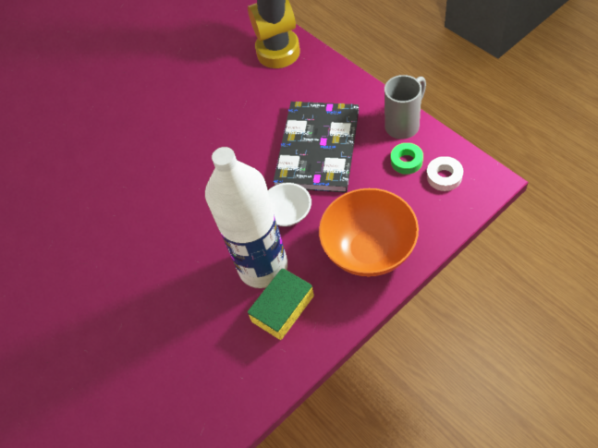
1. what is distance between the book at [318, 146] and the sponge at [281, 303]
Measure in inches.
Approx. 13.5 inches.
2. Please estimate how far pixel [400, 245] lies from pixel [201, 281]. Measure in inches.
Approx. 13.9 inches.
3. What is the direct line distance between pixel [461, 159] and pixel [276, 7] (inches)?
Approx. 18.0 inches.
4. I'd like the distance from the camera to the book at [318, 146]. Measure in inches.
Approx. 47.7 inches.
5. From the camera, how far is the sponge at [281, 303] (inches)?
Approx. 40.3 inches.
